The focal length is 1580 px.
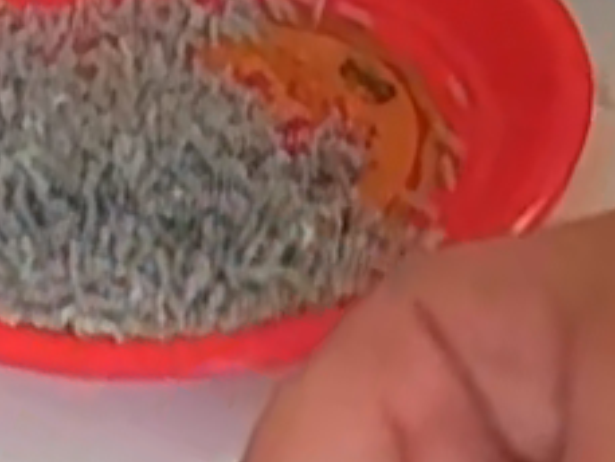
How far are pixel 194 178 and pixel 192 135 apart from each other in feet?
0.053

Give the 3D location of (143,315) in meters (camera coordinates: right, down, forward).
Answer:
(-0.042, 0.022, 0.408)

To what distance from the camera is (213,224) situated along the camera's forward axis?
0.444m

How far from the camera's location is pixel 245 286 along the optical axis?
0.418 metres

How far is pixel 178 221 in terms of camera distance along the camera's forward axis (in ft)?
1.457

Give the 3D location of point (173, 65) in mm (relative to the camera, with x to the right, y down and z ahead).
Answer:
(-43, -53, 513)

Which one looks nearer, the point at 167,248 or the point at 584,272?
the point at 584,272

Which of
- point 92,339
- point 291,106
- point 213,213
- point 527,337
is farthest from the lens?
point 291,106

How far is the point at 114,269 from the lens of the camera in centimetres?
43.2

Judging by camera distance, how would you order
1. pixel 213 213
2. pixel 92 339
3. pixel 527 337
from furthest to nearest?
pixel 213 213 > pixel 92 339 > pixel 527 337

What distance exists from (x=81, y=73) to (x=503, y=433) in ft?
1.075

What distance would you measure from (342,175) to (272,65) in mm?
65

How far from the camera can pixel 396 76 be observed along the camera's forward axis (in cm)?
51.0

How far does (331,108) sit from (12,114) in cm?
9.8

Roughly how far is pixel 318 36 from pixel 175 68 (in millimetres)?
51

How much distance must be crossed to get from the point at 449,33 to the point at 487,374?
310 mm

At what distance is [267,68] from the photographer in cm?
51.3

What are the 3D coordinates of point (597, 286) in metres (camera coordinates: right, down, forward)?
(0.039, 0.007, 0.213)

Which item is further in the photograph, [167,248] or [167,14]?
[167,14]

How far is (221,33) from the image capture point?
1.729ft

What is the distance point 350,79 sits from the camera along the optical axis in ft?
1.667

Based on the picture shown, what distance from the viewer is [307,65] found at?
20.32 inches
